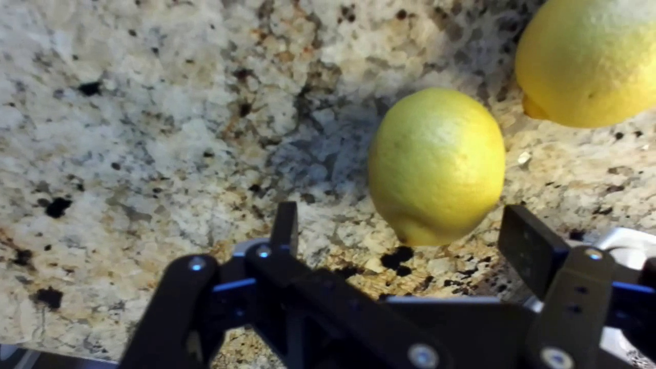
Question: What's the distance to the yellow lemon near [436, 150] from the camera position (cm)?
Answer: About 14 centimetres

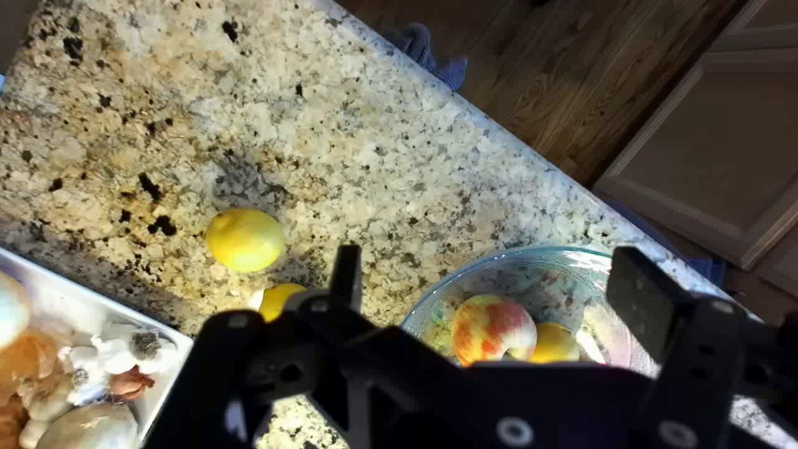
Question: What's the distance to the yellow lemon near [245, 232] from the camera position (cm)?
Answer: About 41 centimetres

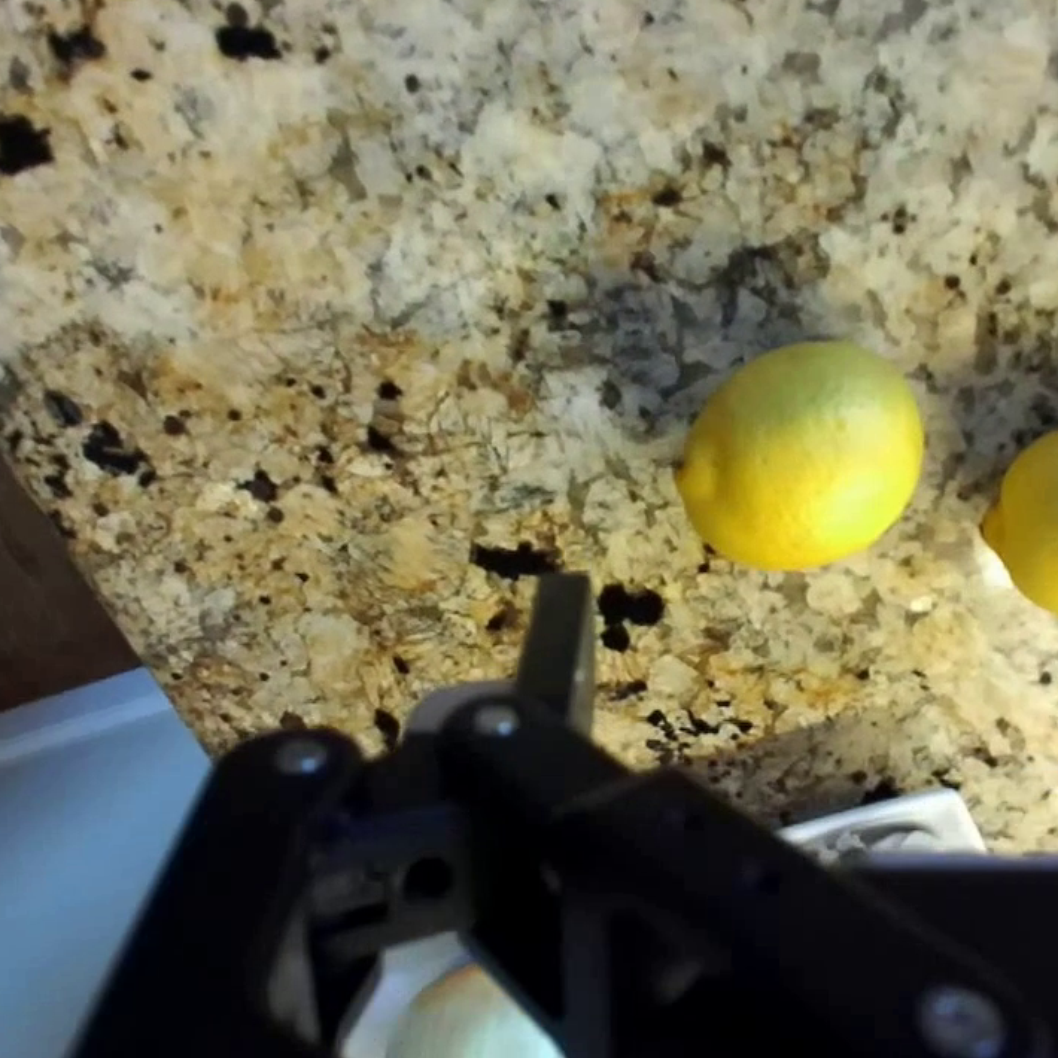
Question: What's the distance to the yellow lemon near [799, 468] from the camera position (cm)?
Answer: About 28 centimetres

